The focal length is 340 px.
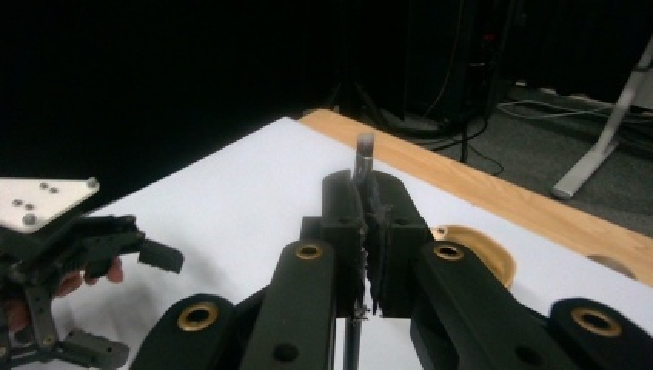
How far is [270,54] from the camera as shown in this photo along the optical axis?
1255mm

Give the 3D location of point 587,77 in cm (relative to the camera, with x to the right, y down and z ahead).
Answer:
(137.5, -56.6, 173.6)

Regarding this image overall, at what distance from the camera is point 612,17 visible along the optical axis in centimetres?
155.3

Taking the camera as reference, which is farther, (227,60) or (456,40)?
(456,40)

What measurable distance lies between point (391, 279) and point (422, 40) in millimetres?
1601

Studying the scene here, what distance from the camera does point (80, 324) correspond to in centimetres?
35.3

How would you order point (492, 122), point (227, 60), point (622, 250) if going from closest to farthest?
point (622, 250) < point (227, 60) < point (492, 122)

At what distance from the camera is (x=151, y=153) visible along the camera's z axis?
1.026 metres

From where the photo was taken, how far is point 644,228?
1114 mm

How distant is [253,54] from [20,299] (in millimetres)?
1111

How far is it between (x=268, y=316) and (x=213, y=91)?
3.848 ft

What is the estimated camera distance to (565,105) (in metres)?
1.755

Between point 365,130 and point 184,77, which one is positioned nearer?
point 365,130

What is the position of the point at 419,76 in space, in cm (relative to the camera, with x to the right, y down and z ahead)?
(44.9, -52.0, 158.5)

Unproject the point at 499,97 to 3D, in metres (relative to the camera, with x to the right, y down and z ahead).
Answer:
(0.934, -0.471, 1.779)

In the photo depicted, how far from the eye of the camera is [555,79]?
1.844 m

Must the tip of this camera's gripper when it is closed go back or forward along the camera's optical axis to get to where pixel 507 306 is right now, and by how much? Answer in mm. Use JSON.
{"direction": "back", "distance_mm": 56}

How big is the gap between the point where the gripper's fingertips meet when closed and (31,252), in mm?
242

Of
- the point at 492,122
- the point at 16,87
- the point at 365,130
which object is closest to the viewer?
the point at 365,130

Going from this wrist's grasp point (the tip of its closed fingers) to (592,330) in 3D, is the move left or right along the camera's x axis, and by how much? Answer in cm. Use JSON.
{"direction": "right", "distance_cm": 3.4}

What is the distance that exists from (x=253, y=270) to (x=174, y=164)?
2.778ft

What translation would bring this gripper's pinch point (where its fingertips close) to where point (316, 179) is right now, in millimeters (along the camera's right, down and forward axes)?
(-22, -18, 393)

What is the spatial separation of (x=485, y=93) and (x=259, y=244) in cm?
156.7

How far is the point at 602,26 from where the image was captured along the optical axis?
1592 mm

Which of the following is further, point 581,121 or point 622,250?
point 581,121

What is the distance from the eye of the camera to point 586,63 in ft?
5.618

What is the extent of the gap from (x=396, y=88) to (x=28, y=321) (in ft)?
5.317
